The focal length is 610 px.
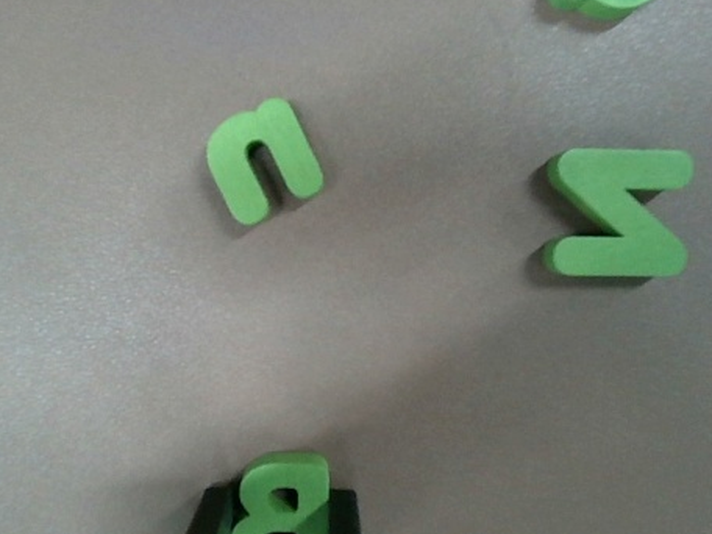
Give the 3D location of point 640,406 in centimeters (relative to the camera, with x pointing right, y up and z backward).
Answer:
(7.3, -3.6, -15.7)

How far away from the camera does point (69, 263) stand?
0.146 meters

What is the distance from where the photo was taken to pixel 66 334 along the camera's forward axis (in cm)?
14.7

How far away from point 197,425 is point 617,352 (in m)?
0.108

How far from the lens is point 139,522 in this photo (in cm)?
14.9

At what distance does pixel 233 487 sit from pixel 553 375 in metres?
0.087

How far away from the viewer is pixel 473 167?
0.500 ft

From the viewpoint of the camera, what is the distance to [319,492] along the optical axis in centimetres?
14.4

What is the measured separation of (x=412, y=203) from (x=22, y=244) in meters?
0.097

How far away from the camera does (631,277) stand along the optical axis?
0.512ft

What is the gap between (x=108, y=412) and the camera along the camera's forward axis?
0.148 metres

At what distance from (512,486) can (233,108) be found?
0.389 feet

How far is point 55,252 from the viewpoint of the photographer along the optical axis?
146 millimetres

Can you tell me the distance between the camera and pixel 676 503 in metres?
0.158

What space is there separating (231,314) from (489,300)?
0.212 ft

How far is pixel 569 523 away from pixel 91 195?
14.8 centimetres

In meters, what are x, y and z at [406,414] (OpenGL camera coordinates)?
(0.013, -0.038, -0.153)

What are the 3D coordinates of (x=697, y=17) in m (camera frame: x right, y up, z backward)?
(0.082, 0.059, -0.155)
